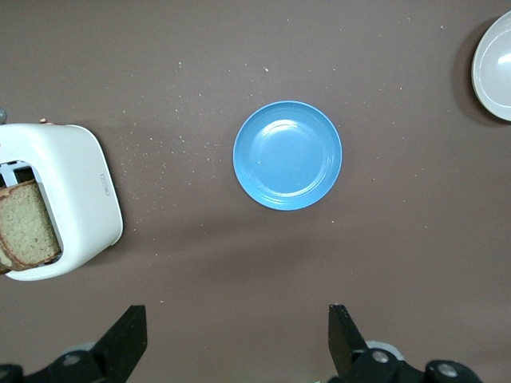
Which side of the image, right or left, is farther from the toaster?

right

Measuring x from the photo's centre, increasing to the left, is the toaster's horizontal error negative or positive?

positive

